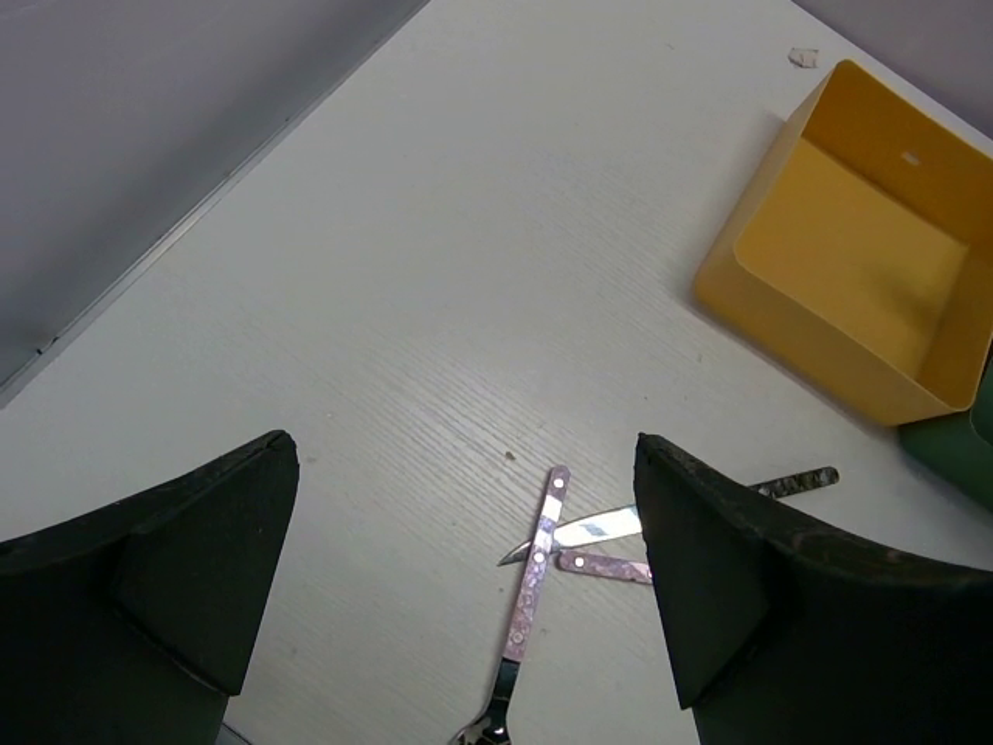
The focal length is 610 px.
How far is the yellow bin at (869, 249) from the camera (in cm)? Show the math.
Actual span ≈ 21.2 cm
Edges: (802, 376), (962, 139)
Span in the image = √((962 − 802)² + (376 − 139)²) = 286 px
Distance from the camera = focal length × actual span / span in the image = 610 × 21.2 / 286 = 45.2 cm
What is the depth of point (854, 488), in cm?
41.5
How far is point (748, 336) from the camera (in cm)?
43.2
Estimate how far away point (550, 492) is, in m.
0.377
